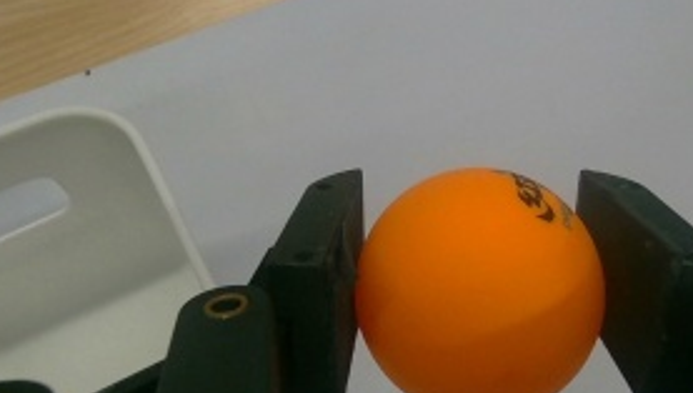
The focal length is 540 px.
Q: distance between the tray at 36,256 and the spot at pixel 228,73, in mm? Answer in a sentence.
They're about 134 mm apart.

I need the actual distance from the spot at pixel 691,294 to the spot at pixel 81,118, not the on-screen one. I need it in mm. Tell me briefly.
Roughly 156 mm in a straight line.

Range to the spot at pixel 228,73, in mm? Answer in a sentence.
I'd say 293 mm.

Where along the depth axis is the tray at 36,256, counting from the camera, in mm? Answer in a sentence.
It's roughly 199 mm from the lens.

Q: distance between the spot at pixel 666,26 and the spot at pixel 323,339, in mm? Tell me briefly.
~326 mm

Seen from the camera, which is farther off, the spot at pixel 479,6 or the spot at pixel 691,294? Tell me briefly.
the spot at pixel 479,6

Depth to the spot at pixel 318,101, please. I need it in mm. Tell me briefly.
Depth: 285 mm.

